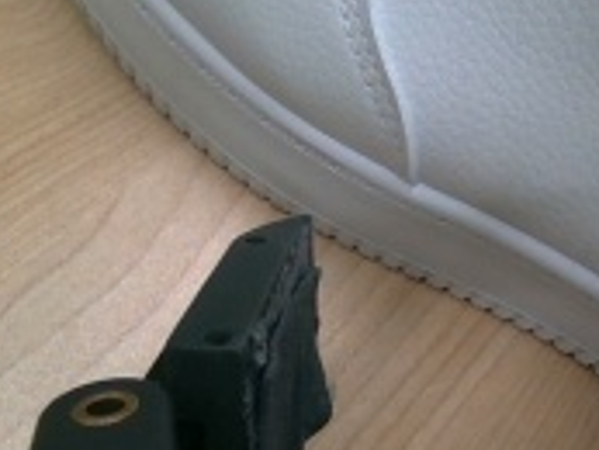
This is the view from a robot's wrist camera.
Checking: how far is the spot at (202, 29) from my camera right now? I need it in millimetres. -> 139 mm
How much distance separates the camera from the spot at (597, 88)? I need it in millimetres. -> 107 mm
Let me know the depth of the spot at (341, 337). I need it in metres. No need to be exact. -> 0.15 m
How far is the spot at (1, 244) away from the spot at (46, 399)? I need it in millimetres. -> 32 mm
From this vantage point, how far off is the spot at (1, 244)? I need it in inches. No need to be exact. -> 6 in
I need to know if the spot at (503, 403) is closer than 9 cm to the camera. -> No
